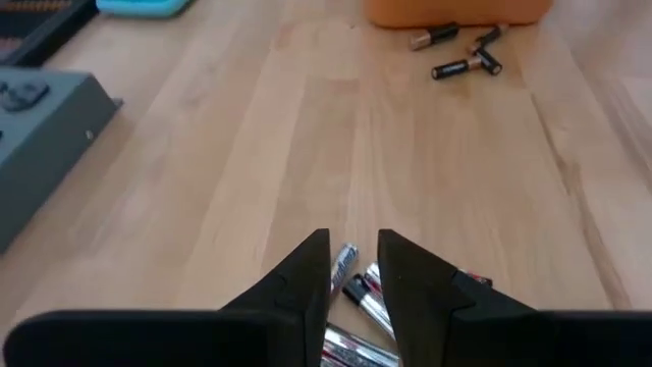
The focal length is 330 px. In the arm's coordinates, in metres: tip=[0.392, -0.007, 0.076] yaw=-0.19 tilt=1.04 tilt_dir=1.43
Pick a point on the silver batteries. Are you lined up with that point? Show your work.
Silver batteries: pixel (373, 307)
Where the gripper would land, going straight down: (360, 321)
Error right in the image ≈ 0.006 m
Error up in the image ≈ 0.003 m
Image right, in the arm's axes = (cos(yaw), sin(yaw)) = (cos(-0.19), sin(-0.19)) = (0.982, -0.189)
Image up, in the arm's axes = (-sin(yaw), cos(yaw)) = (0.189, 0.982)
Move = error right × image right + error up × image up = 0.006 × (0.982, -0.189) + 0.003 × (0.189, 0.982) = (0.006, 0.002) m
Target = tip + move = (0.392, -0.007) + (0.006, 0.002) = (0.398, -0.005) m
Length of the move = √(0.006² + 0.002²) = 0.006 m
Lined up (within 0.02 m)? 0.006 < 0.02, so yes
